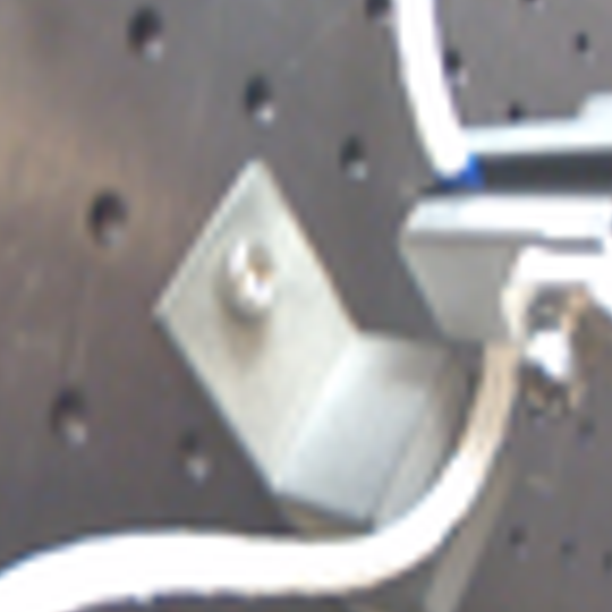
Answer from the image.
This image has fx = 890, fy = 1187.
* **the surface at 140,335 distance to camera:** 14.4 cm.
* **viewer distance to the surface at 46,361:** 13.3 cm.
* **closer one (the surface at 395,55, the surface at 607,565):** The surface at 395,55.
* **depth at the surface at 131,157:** 14.1 cm.
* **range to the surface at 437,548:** 15.5 cm.
